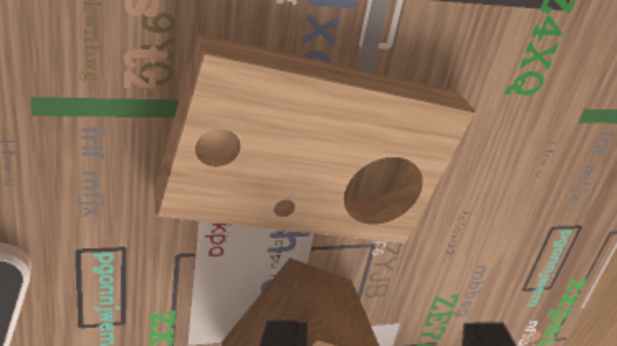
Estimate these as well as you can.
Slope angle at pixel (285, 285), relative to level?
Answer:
approx. 90 deg
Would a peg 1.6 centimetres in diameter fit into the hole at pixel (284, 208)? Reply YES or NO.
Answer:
NO
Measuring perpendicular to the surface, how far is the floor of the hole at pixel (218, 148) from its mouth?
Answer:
approx. 0.5 centimetres
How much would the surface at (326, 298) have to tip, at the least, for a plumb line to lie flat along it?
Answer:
approx. 0 deg
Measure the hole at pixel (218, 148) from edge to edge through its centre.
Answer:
approx. 1.4 centimetres
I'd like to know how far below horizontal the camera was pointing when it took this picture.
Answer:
approx. 51 deg
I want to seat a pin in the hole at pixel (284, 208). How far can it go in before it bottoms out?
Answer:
approx. 0.4 centimetres
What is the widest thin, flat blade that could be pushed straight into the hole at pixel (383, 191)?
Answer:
approx. 3.0 centimetres
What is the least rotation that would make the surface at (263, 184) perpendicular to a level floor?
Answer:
approx. 90 deg
